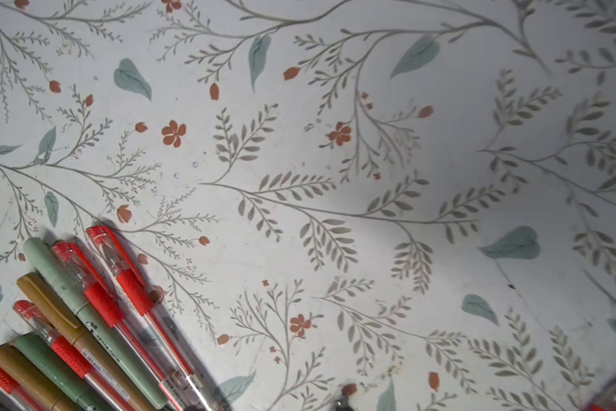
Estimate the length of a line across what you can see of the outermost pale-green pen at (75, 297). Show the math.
True size: about 13.6 cm
Endpoints: (26, 240), (166, 402)
Size in the image = sqrt((166 - 26)^2 + (402 - 240)^2) = 214 px
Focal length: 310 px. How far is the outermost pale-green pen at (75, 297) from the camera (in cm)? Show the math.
Distance = focal length * true size / size in the image = 310 * 13.6 / 214 = 19.7 cm
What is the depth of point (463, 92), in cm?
18.3
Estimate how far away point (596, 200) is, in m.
0.17
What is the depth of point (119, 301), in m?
0.21
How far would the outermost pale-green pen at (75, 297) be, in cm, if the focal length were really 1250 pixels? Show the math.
Distance = focal length * true size / size in the image = 1250 * 13.6 / 214 = 79.4 cm
